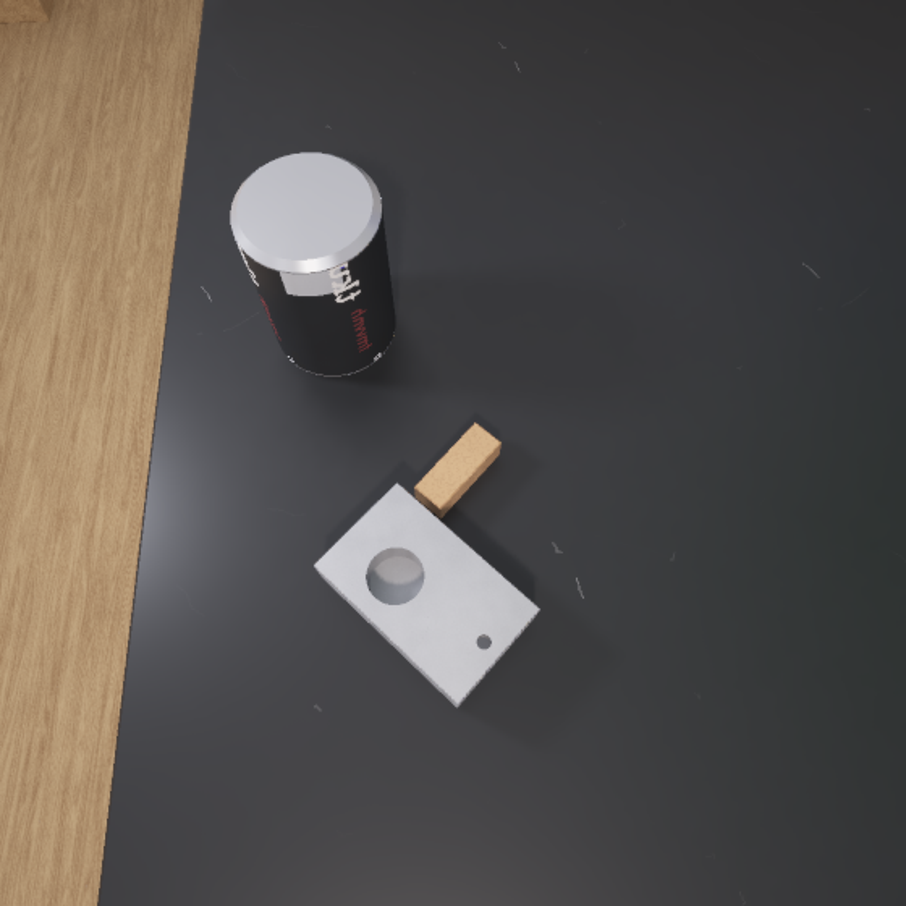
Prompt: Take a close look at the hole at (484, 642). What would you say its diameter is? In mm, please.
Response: 7

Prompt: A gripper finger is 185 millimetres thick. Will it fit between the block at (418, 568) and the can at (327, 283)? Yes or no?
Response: No.

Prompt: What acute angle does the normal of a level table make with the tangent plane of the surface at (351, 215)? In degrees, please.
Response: 90

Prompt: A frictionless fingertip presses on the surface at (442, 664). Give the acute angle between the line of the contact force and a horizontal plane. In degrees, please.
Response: 90

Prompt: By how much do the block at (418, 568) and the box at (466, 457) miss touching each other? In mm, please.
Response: 7

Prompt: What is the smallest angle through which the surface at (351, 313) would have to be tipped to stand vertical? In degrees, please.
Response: 0

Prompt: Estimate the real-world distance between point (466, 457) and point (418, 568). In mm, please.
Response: 67

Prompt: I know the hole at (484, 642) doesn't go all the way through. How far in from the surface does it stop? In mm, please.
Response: 10

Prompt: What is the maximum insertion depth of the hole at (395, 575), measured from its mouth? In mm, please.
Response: 19

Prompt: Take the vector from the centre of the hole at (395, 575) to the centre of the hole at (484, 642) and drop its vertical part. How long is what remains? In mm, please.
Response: 55

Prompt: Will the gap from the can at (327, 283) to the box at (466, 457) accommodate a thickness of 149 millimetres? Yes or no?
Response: No.

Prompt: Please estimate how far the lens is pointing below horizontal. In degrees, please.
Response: 68

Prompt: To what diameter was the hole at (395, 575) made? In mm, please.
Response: 29

